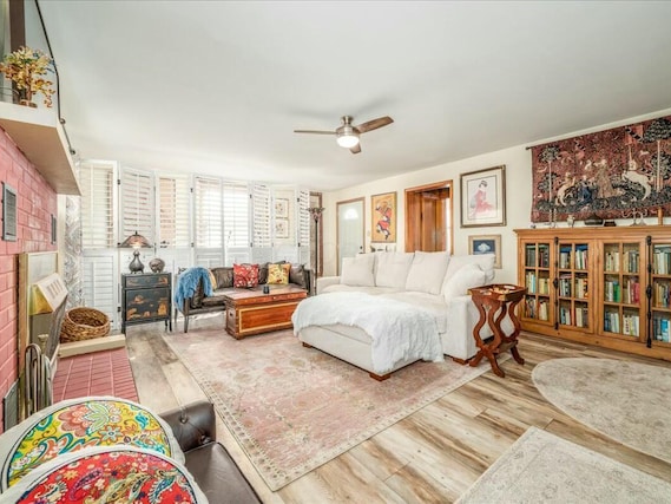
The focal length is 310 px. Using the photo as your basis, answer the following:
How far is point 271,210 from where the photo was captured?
6.34 metres

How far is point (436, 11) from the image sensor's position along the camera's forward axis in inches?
69.8

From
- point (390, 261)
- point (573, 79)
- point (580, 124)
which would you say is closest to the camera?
point (573, 79)

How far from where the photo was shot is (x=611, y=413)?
81.2 inches

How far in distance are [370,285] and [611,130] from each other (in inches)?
137

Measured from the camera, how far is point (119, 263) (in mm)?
4897

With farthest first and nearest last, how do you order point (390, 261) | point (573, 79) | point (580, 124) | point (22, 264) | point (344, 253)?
point (344, 253)
point (390, 261)
point (580, 124)
point (573, 79)
point (22, 264)

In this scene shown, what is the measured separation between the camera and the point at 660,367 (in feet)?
9.00

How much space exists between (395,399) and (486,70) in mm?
2646

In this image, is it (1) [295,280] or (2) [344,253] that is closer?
(1) [295,280]

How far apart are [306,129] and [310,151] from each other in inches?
30.5

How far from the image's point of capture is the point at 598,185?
350 centimetres

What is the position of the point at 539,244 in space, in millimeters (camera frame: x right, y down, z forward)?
(2616, -91, 3820)

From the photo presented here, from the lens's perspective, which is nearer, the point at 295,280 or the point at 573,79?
the point at 573,79

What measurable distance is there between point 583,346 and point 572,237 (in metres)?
1.24

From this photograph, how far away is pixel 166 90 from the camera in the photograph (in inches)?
107

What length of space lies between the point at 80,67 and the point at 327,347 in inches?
122

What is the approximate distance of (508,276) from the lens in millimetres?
4330

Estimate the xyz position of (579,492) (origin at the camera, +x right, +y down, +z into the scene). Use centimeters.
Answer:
(118, 116, 144)

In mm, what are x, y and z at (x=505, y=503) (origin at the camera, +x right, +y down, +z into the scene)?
(789, 1164, 1392)

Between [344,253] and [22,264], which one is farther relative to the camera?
[344,253]

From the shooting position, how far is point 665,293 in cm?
294

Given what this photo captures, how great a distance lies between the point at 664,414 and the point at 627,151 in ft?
9.01
